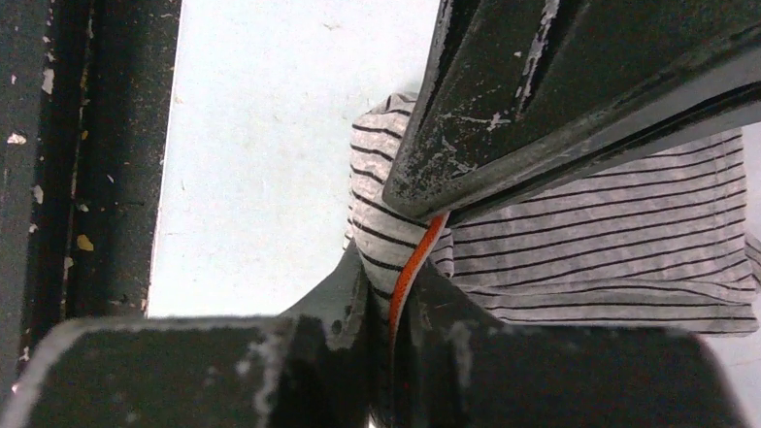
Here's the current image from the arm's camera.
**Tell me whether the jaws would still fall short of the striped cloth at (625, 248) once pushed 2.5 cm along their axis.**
no

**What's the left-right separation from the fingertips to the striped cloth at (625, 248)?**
9.8 cm to the right

